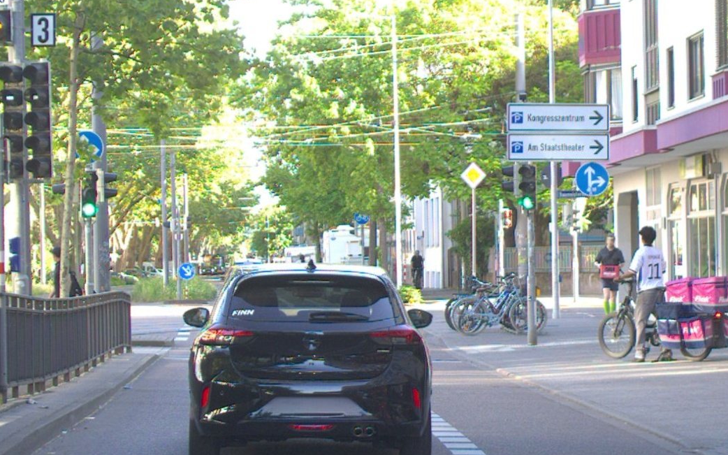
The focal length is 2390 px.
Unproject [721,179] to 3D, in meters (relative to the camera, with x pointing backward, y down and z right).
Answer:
(-47.03, -0.93, 7.00)

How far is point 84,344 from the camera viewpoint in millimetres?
27219

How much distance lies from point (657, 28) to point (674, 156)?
21.8 ft

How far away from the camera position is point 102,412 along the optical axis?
2202 centimetres

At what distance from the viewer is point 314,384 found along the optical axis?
1576cm

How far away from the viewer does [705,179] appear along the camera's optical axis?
48.3 m

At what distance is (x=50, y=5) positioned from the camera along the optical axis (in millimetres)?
33748

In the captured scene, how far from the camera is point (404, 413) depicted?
15683mm

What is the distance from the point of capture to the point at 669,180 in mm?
52982

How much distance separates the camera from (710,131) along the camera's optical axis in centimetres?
4058

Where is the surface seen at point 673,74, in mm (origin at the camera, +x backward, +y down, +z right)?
(-52639, -3336, 6784)

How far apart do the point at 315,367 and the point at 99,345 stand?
13637 millimetres

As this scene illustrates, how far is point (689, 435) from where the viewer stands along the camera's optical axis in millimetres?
20122

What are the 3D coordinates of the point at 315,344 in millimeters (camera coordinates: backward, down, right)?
(-15840, 768, -320)

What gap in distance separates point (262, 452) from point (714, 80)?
32506 mm

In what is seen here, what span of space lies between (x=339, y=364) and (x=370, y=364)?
220 millimetres
